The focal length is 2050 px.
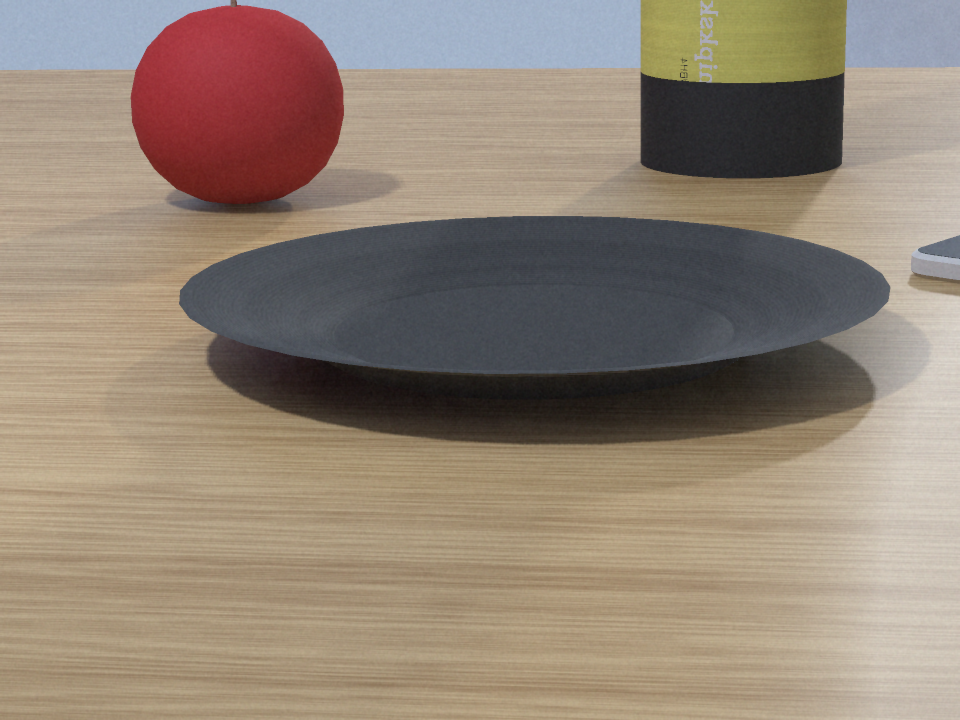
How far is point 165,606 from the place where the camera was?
401 mm

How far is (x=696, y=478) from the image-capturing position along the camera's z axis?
1.552ft

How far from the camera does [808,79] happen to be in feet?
2.809

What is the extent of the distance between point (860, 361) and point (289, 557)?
0.209 metres

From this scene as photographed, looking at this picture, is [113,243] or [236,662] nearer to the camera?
[236,662]

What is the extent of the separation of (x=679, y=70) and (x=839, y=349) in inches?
11.85

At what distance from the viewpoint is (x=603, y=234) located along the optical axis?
676 mm

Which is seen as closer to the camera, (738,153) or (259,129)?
(259,129)

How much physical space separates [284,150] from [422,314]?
0.193 m

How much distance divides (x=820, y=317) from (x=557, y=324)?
3.15 inches

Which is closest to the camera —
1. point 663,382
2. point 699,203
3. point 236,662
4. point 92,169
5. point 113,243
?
point 236,662

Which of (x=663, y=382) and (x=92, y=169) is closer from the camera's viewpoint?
(x=663, y=382)

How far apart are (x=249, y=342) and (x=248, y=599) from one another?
137 mm

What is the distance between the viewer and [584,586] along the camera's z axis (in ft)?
1.339

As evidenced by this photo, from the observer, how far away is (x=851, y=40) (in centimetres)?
606.0

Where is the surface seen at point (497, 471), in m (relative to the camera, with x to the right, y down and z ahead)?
(0.004, 0.026, 0.481)

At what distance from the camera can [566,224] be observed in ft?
2.243

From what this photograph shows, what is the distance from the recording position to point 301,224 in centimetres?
77.9

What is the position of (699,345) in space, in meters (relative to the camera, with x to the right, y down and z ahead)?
(0.062, -0.004, 0.575)

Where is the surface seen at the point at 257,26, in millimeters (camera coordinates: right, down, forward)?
(-86, -128, 789)

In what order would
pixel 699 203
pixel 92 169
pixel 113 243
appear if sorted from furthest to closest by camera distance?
pixel 92 169
pixel 699 203
pixel 113 243

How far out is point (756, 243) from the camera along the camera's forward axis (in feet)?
2.132

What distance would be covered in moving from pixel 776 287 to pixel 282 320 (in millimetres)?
148
